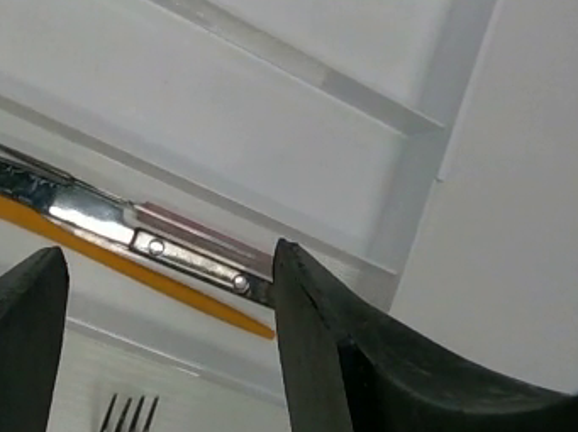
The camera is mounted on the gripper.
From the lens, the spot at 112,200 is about 12.0 inches away.
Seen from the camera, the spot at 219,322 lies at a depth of 13.0 inches.
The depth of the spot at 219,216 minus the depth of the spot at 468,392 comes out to 10.1 inches.
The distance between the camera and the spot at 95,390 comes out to 12.0 inches.
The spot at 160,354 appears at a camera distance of 12.5 inches.
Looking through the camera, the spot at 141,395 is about 12.4 inches away.
